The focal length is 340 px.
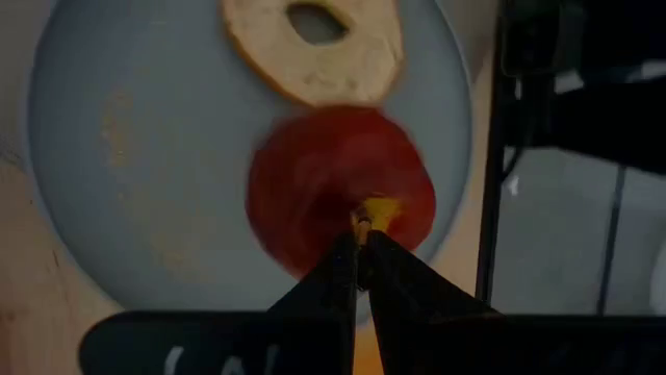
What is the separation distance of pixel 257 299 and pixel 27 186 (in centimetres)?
13.7

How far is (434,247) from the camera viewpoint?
0.271 meters

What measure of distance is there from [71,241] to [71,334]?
6.0cm

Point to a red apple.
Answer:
[338,182]

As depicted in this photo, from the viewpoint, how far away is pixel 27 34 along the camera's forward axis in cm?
15.7

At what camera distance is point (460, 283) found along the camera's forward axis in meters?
0.301

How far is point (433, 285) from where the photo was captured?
69 millimetres

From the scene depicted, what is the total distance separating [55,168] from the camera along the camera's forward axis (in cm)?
16.4

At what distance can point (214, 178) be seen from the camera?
0.665 ft

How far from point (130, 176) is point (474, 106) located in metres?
0.244

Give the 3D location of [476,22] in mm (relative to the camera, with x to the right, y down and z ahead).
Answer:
(109, -131, 260)

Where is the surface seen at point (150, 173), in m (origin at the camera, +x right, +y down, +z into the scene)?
(-0.103, -0.010, 0.187)

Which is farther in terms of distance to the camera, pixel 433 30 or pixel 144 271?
pixel 433 30

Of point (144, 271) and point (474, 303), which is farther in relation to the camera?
point (144, 271)

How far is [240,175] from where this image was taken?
0.209m

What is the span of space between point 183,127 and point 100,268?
86 mm

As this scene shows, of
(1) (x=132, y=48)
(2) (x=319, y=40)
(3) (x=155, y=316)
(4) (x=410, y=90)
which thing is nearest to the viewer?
(3) (x=155, y=316)

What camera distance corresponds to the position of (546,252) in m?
0.347
